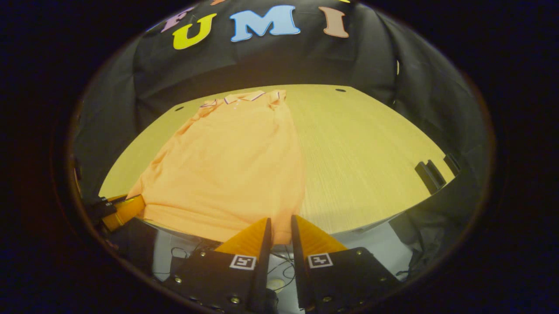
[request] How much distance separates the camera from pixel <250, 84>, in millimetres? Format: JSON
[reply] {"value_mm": 633}
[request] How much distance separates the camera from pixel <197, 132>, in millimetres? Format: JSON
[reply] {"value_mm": 306}
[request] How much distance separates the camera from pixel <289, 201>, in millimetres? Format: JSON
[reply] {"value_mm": 170}
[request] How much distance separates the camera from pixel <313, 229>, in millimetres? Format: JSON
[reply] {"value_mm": 109}
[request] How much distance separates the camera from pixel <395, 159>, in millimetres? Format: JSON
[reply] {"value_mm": 210}
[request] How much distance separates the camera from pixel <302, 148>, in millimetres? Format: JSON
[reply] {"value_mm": 246}
